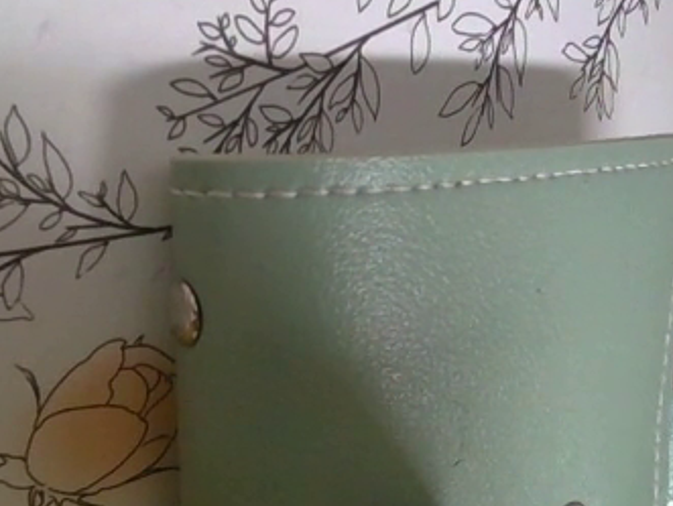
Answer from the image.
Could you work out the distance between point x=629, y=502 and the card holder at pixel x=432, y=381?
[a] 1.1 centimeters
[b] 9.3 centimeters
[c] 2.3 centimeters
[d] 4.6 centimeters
d

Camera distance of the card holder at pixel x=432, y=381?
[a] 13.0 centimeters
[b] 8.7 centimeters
b

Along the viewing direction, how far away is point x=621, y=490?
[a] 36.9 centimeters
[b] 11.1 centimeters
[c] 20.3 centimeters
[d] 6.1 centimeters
b

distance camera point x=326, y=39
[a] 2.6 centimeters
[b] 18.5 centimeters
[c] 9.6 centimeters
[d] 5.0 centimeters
c

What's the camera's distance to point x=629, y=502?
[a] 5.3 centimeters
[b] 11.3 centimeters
b

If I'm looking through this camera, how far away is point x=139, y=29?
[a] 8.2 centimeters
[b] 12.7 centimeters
a

